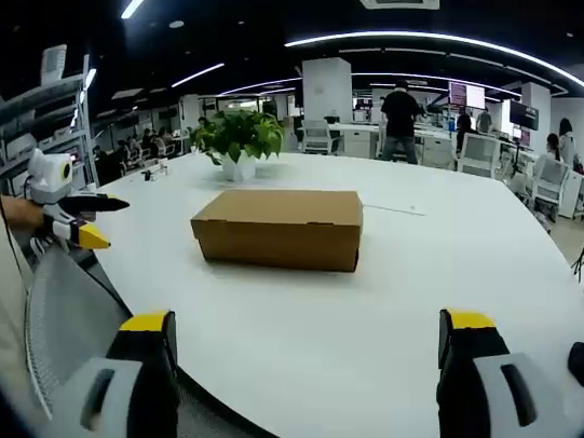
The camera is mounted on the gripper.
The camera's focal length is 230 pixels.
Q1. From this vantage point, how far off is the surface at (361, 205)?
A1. ~0.395 m

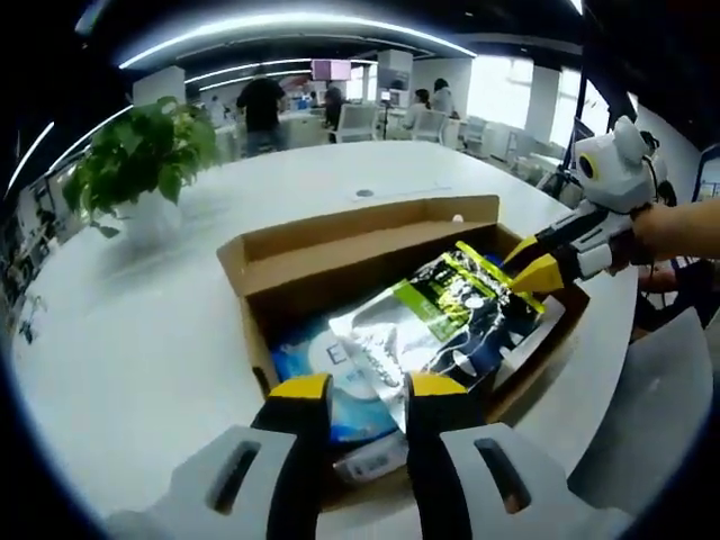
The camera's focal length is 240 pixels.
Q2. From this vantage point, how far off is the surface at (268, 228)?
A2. ~0.296 m

